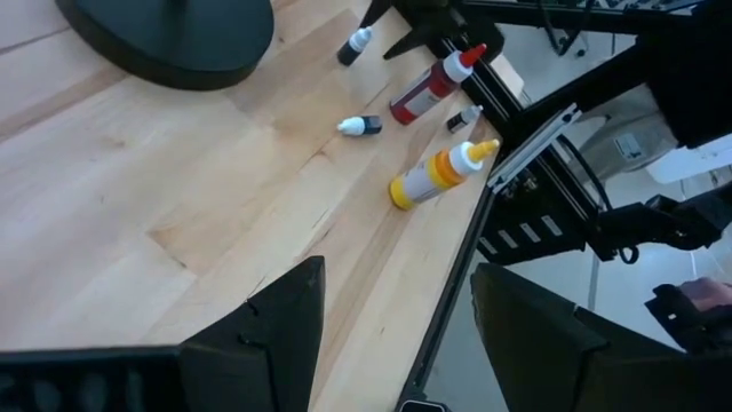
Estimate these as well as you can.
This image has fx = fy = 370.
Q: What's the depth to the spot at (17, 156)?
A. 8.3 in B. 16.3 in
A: A. 8.3 in
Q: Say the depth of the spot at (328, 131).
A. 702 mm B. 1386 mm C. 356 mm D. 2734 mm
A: C. 356 mm
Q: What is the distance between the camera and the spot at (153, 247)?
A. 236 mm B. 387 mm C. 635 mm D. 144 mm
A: A. 236 mm
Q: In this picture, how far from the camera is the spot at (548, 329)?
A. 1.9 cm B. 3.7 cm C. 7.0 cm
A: C. 7.0 cm
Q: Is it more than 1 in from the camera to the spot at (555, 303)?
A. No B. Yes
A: B. Yes
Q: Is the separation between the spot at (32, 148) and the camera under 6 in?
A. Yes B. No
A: B. No
